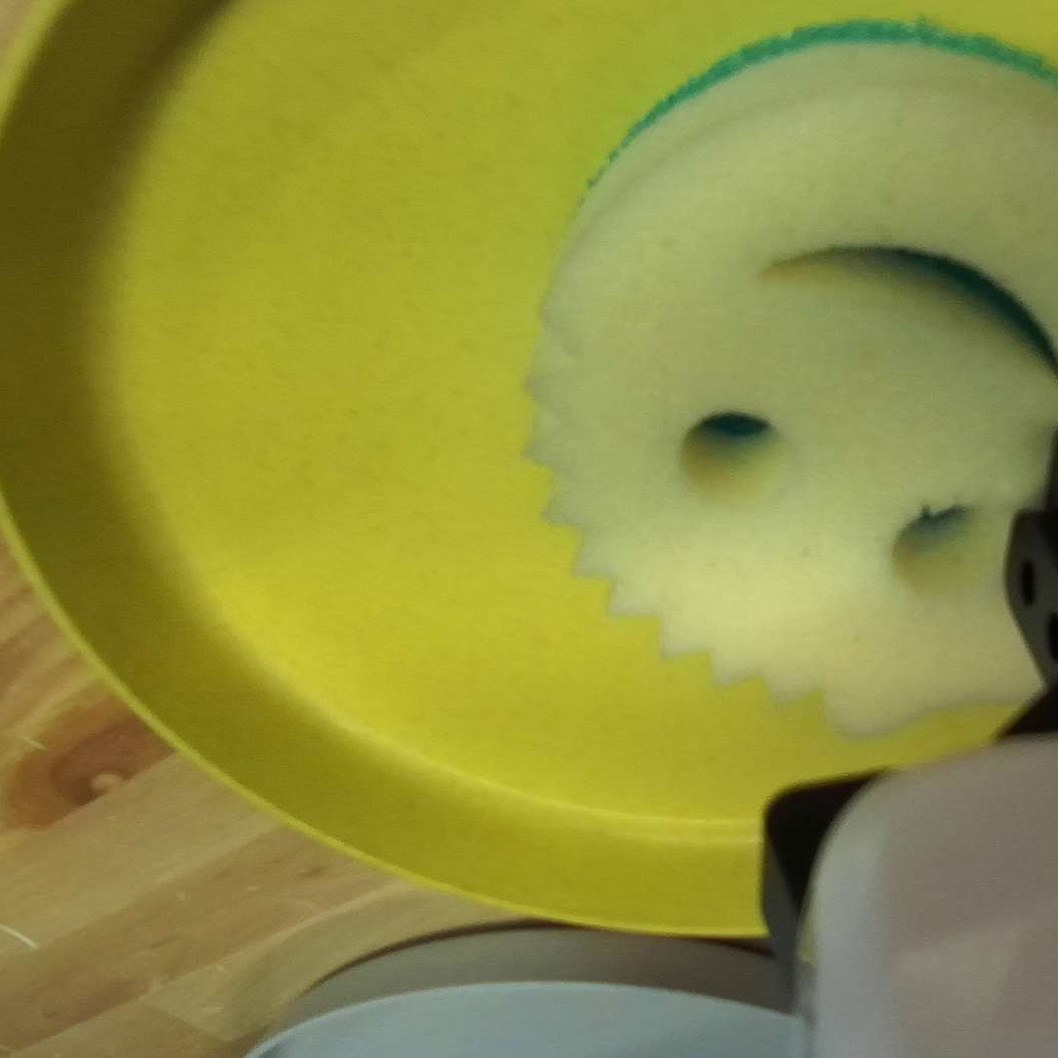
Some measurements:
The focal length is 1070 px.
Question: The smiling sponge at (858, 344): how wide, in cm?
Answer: 7.6 cm.

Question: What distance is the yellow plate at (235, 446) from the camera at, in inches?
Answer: 7.9 in.

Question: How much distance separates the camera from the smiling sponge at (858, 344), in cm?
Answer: 14.4 cm.

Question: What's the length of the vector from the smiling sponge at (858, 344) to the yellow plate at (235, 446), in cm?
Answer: 12.3 cm.

